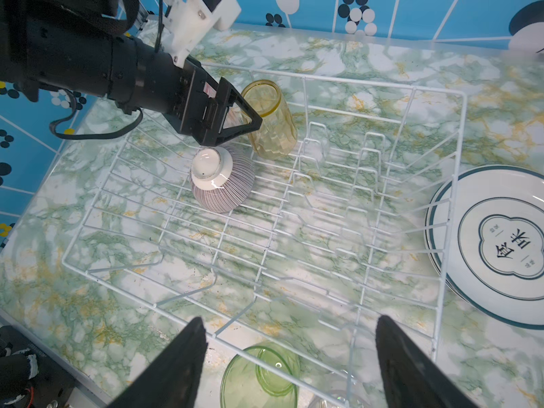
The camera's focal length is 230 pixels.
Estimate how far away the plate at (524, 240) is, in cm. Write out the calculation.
Actual size: about 17.8 cm
Opposite edges: (519, 326), (532, 171)
Apparent size = sqrt((532 - 519)^2 + (326 - 171)^2) = 156 px
Distance from the camera = focal length * actual size / apparent size = 230 * 17.8 / 156 = 26.2 cm
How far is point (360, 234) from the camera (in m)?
0.348
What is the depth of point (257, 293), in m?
0.350
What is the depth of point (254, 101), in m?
0.322
